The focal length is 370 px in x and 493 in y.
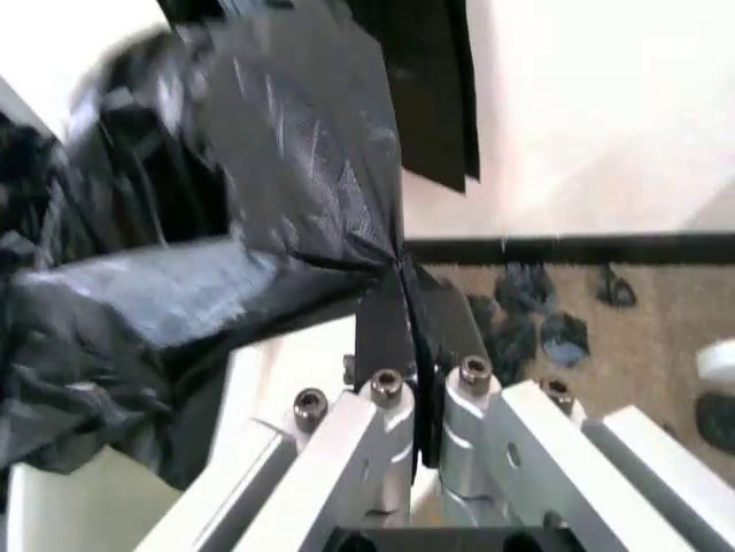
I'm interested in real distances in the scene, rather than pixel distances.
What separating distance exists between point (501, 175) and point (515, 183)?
20 mm

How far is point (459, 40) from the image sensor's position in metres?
0.332

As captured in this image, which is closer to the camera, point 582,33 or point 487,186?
point 582,33

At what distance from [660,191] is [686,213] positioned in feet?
0.155

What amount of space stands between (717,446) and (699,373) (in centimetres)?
6.6

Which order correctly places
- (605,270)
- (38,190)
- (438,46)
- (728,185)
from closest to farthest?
(438,46) → (728,185) → (605,270) → (38,190)

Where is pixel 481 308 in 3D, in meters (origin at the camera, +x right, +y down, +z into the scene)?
(0.193, 0.040, 0.604)

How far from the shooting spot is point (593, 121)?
0.413 m

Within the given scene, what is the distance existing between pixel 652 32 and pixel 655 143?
0.105 metres

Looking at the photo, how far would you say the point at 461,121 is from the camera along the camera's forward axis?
382mm

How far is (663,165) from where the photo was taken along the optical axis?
0.426 m

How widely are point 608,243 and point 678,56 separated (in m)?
0.209

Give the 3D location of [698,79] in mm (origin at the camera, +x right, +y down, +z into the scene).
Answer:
(332, -145, 362)

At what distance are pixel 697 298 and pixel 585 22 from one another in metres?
0.336

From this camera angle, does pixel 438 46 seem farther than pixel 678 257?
No

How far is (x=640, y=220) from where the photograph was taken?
482 mm

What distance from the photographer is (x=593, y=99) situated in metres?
0.397

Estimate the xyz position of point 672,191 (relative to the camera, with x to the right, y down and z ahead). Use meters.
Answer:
(0.376, -0.077, 0.444)

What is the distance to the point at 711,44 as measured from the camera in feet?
1.120

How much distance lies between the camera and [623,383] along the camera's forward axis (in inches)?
18.49

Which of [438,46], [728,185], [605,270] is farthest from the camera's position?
[605,270]

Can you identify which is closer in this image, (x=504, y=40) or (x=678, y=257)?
(x=504, y=40)

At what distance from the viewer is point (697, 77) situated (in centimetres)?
36.1
